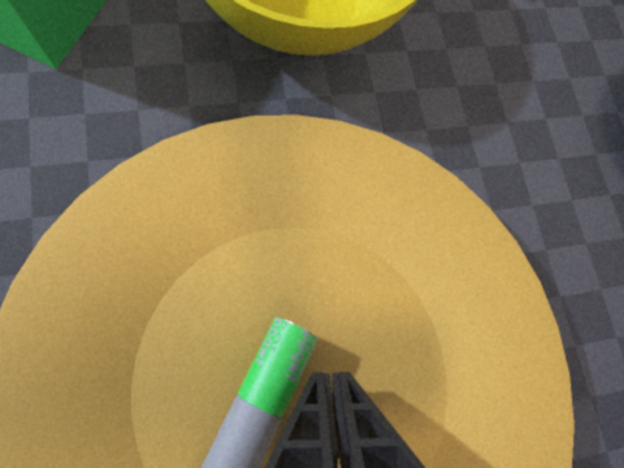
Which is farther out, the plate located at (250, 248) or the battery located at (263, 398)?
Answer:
the plate
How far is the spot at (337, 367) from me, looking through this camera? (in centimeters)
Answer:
16.5 cm
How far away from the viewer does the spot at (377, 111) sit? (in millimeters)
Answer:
201 mm
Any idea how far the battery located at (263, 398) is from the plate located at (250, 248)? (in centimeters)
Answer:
5.9 cm
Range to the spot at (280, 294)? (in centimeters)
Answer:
16.8 cm
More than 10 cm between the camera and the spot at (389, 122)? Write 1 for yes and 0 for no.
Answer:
1
